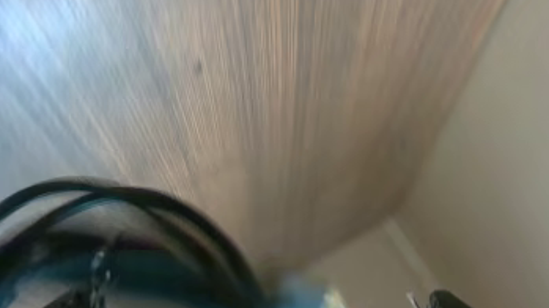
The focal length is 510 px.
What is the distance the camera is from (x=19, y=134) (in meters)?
0.274

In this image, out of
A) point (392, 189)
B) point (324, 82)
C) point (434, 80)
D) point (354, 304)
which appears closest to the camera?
point (324, 82)

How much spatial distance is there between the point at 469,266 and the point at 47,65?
0.765 meters

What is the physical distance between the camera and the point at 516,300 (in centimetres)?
75.6

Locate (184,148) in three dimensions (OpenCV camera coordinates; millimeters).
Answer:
(-66, -4, 378)

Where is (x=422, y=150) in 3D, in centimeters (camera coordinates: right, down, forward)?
(21.0, -0.6, 72.5)

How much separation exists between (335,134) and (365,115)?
0.037m

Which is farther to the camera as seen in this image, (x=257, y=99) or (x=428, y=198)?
(x=428, y=198)

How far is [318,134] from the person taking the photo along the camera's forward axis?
487 millimetres

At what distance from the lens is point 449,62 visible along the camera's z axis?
51.9cm

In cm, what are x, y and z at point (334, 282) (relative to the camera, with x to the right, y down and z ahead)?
(11.2, 24.0, 97.0)

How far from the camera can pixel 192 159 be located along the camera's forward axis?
1.302 ft

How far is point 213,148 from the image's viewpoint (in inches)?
15.75

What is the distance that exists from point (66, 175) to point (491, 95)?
1.508ft

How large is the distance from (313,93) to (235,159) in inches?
3.42

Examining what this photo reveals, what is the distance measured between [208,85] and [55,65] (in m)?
0.104

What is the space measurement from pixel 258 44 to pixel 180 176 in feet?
0.447

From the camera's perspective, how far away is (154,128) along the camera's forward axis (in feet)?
1.100

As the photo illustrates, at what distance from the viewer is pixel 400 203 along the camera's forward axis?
3.026ft

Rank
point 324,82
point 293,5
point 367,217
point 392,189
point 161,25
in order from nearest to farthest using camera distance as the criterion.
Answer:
1. point 161,25
2. point 293,5
3. point 324,82
4. point 392,189
5. point 367,217

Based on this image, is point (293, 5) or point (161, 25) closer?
point (161, 25)

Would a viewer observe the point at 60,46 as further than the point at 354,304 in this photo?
No

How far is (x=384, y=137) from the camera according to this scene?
596 millimetres
